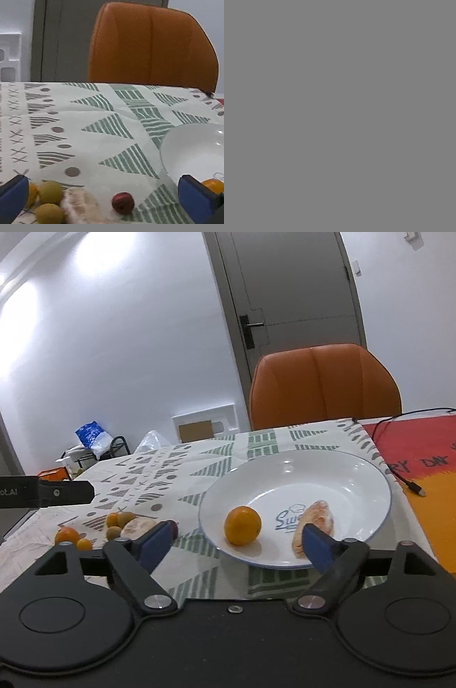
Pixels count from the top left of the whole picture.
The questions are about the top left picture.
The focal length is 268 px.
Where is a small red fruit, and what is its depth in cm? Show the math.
Position in the image: (123, 201)
Edges: (111, 205), (135, 203)
Apparent size = sqrt((135 - 111)^2 + (205 - 203)^2) = 24 px
Physical size: about 2.5 cm
Depth = focal length * physical size / apparent size = 268 * 2.5 / 24 = 27.9 cm
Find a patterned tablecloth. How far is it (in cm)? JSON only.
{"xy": [42, 127], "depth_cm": 39.6}
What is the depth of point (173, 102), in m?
0.540
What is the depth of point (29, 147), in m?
0.347
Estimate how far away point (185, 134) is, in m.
0.379
